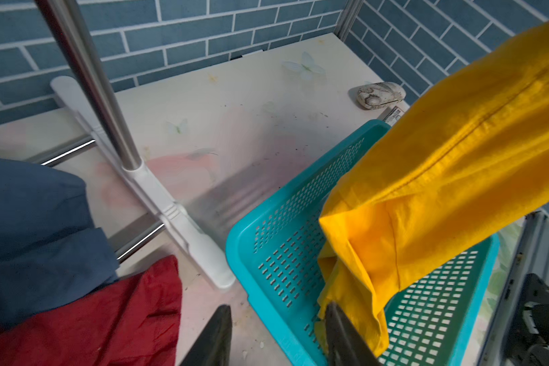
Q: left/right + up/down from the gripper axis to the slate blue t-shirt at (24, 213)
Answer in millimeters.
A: left by 289, then down by 62
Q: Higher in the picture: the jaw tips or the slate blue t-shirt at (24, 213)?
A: the slate blue t-shirt at (24, 213)
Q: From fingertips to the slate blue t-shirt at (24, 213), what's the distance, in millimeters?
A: 332
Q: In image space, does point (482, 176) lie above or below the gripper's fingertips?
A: above
